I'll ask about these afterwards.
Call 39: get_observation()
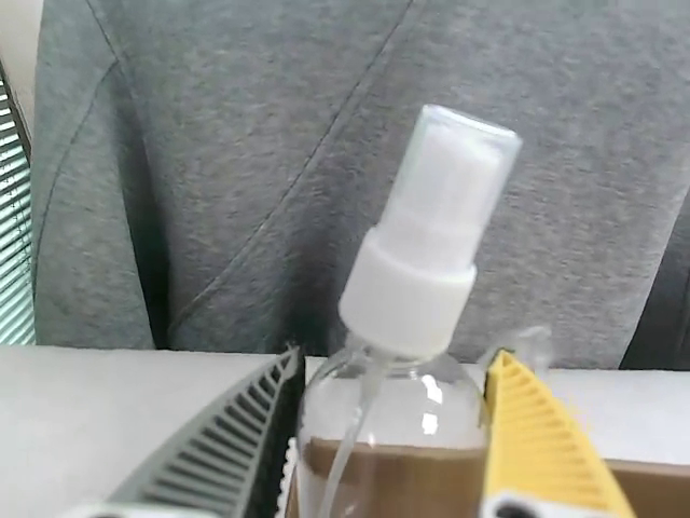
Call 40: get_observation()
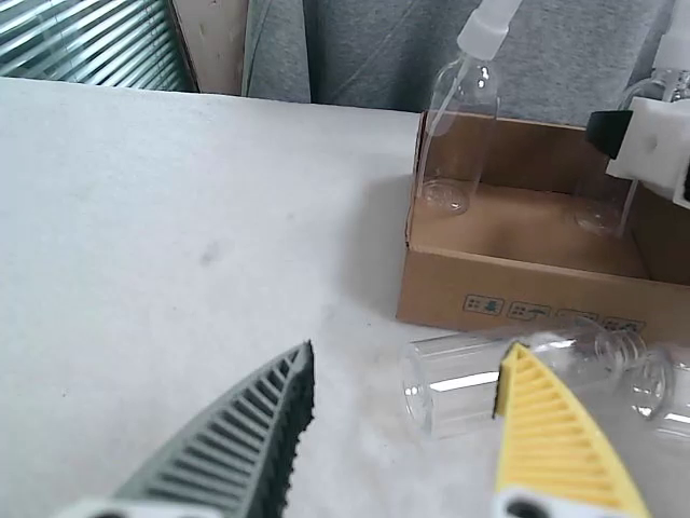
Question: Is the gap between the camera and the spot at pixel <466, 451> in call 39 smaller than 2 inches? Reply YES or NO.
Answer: NO.

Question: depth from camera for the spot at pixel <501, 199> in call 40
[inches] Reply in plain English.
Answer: Its depth is about 15.7 inches.

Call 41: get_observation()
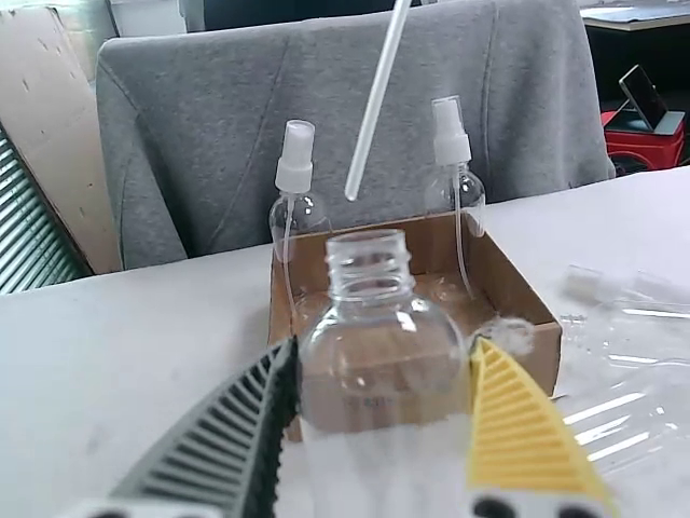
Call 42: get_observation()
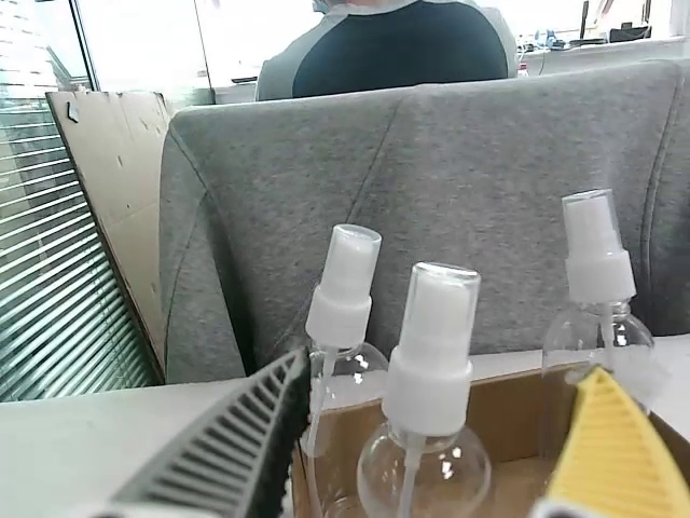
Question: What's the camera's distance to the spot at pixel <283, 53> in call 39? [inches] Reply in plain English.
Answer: 9.3 inches.

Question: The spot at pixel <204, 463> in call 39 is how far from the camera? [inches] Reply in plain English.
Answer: About 3.4 inches from the camera.

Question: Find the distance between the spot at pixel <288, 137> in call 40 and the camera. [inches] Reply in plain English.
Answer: It's roughly 17.2 inches from the lens.

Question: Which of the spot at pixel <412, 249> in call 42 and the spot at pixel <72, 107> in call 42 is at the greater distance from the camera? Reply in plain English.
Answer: The spot at pixel <72, 107> in call 42 is deeper.

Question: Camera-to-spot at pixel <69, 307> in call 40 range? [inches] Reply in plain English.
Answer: About 11.8 inches.

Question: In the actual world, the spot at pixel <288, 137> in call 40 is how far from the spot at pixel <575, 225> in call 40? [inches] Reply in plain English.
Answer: Roughly 9.9 inches in a straight line.

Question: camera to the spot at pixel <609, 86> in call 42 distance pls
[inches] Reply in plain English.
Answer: 13.5 inches, roughly.

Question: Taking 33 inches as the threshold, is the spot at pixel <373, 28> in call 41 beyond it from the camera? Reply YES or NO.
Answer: NO.

